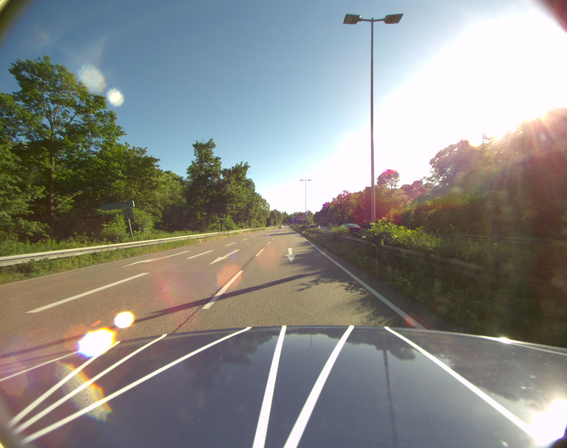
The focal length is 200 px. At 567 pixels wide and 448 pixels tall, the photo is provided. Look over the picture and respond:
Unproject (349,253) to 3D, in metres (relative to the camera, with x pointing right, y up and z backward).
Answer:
(2.91, -1.23, -8.99)

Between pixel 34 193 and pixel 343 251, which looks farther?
pixel 34 193

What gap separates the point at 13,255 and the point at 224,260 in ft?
23.5

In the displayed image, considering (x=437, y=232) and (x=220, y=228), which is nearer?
(x=437, y=232)

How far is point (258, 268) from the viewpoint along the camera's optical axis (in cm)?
784

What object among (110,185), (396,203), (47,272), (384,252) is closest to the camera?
(384,252)

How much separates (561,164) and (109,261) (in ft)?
77.8

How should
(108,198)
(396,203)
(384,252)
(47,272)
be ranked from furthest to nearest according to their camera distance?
1. (396,203)
2. (108,198)
3. (47,272)
4. (384,252)

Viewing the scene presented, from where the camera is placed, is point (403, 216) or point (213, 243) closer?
point (213, 243)

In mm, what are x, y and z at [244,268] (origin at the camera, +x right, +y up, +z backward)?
(-1597, -1678, -7922)

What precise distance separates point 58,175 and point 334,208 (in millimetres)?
63658

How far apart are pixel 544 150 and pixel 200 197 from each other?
33326mm

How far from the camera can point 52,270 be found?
7.15m

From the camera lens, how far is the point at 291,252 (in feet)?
39.5

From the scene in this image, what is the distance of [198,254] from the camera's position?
40.8ft

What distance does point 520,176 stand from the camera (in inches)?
529

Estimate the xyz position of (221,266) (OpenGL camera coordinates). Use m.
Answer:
(-2.68, -1.69, -8.41)

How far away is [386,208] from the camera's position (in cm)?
3943

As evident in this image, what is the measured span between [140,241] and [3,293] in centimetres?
708

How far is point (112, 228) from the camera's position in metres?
13.8

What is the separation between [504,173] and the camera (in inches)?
617

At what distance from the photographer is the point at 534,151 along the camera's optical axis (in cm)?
1220

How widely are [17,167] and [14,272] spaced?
55.5ft
